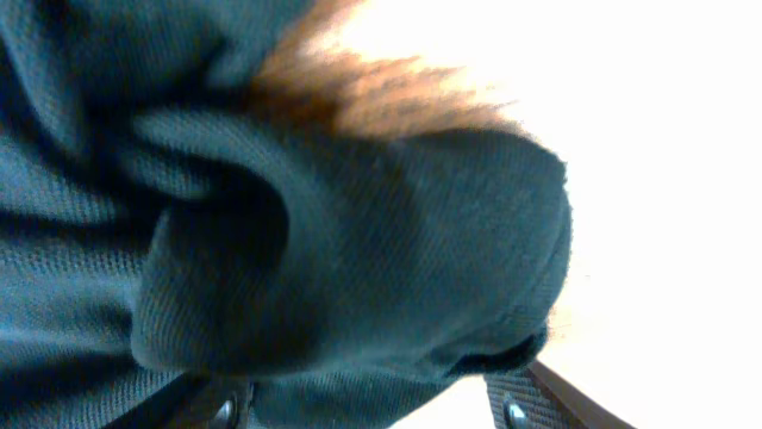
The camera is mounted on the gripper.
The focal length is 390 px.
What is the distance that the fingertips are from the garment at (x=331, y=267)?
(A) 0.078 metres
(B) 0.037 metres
B
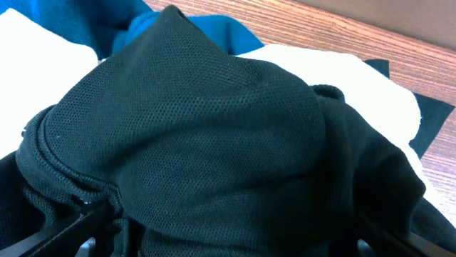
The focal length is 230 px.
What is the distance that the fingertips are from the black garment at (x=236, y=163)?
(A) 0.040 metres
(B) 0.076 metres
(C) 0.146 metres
A
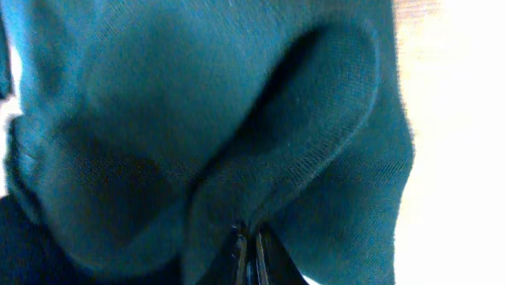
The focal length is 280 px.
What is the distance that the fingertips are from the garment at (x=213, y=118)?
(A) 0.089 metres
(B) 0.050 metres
B
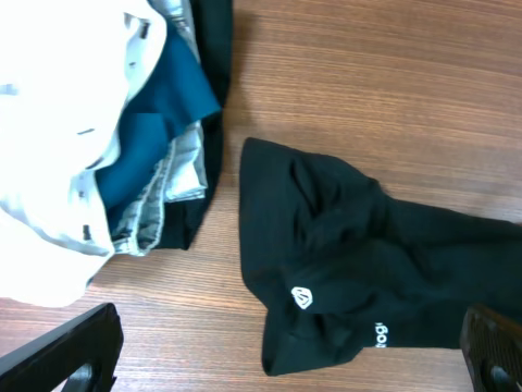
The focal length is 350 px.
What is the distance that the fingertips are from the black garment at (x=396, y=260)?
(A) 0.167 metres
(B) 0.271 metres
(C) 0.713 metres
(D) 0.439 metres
B
